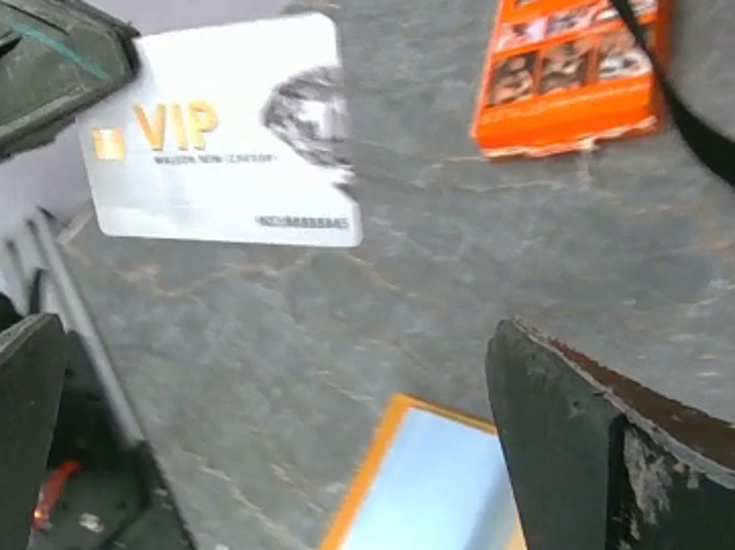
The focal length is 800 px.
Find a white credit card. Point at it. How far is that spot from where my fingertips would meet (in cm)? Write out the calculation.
Where the fingertips would meet: pixel (272, 335), depth ≈ 14.9 cm
White credit card: pixel (227, 145), depth ≈ 19.7 cm
Ahead = object depth - fingertip depth = 19.7 - 14.9 = 4.8 cm
Right of the fingertips ≈ -1.2 cm
Down from the fingertips ≈ -4.1 cm
Distance = √(ahead² + right² + down²) = √(4.8² + (-1.2)² + (-4.1)²) = 6.4 cm
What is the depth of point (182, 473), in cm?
48.5
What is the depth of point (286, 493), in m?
0.429
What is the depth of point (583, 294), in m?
0.391
